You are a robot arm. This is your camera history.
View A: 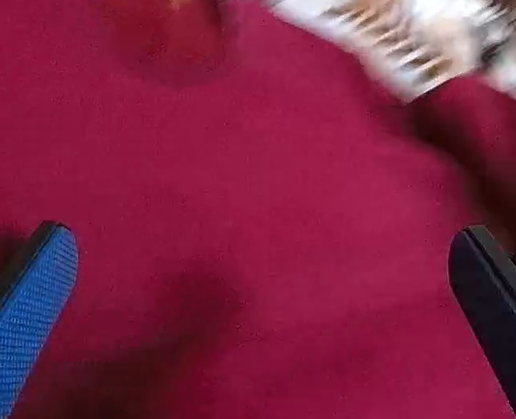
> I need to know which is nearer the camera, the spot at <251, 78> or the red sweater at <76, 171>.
The red sweater at <76, 171>, I think.
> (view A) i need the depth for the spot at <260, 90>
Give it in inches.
Around 10.2 inches.
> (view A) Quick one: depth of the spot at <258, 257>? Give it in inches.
Around 7.9 inches.
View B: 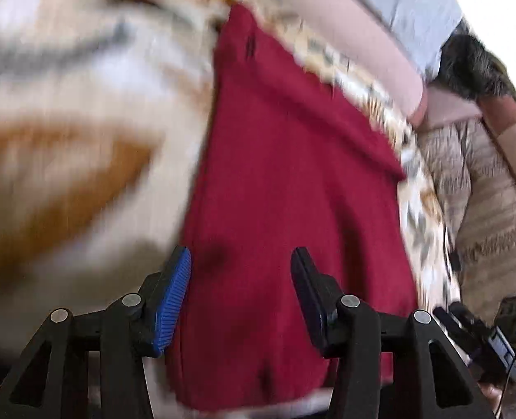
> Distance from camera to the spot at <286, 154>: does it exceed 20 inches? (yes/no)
no
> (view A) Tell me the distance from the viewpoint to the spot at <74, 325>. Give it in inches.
Estimated at 5.7 inches.
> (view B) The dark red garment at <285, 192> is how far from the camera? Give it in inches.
Roughly 8.6 inches.
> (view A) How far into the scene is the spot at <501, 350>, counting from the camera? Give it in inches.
Estimated at 3.6 inches.
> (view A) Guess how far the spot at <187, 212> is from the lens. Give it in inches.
Its depth is about 7.6 inches.
